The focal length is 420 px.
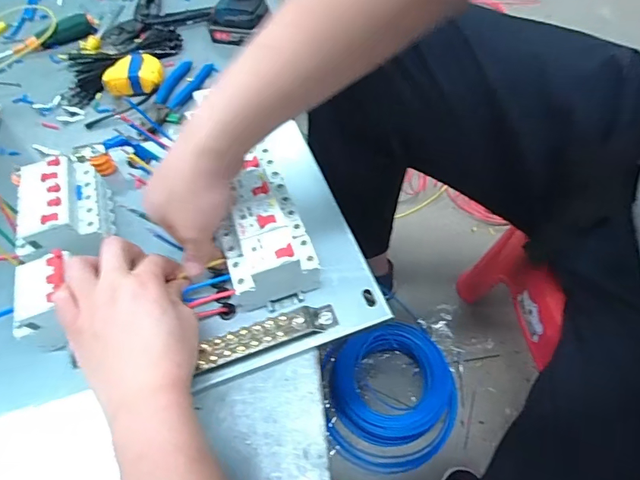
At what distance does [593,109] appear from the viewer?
0.448 m

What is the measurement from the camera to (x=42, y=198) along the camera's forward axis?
0.410 meters

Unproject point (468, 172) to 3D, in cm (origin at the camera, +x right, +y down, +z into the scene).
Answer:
(19.0, -8.7, 54.9)

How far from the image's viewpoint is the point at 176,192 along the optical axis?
1.026 feet

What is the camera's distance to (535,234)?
510 millimetres

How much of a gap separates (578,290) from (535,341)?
0.192m

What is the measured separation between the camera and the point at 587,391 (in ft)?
1.168

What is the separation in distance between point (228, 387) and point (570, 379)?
0.299m

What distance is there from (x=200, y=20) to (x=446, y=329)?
0.740 m

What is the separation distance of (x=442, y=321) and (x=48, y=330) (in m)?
0.709

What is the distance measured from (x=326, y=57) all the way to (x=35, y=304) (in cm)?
30.4

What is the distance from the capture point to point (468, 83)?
450 mm

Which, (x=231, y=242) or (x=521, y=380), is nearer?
(x=231, y=242)

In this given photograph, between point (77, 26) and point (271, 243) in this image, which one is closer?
point (271, 243)

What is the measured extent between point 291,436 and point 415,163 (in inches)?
14.63

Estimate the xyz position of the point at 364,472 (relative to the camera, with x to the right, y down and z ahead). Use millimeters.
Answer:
(75, 398, 730)

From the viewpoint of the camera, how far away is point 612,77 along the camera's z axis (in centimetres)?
44.5

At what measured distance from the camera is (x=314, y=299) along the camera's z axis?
0.414m

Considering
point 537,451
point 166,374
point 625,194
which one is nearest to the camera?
point 166,374

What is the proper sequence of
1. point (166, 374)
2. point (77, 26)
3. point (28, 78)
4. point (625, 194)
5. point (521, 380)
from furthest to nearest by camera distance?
1. point (521, 380)
2. point (77, 26)
3. point (28, 78)
4. point (625, 194)
5. point (166, 374)

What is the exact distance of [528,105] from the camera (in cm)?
45.3

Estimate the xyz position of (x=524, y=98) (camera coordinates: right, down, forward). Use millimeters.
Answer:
(215, -149, 451)

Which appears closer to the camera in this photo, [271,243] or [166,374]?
[166,374]
